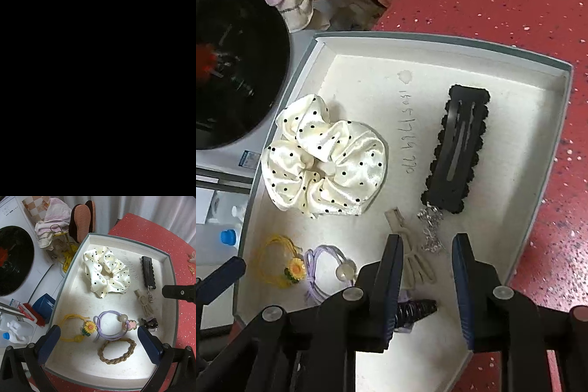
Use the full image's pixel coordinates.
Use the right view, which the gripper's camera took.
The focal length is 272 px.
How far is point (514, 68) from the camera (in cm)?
15.5
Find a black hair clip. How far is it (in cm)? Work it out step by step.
Position in the image: (459, 149)
Edges: (441, 210), (473, 87)
Size in the image = sqrt((473 - 441)^2 + (210 - 87)^2) = 127 px
Actual size: about 8.0 cm
Depth = focal length * actual size / size in the image = 272 * 8.0 / 127 = 17.1 cm
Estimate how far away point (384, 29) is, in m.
0.221
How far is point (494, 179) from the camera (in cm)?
16.4
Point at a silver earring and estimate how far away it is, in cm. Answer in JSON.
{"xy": [431, 232], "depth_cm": 17.2}
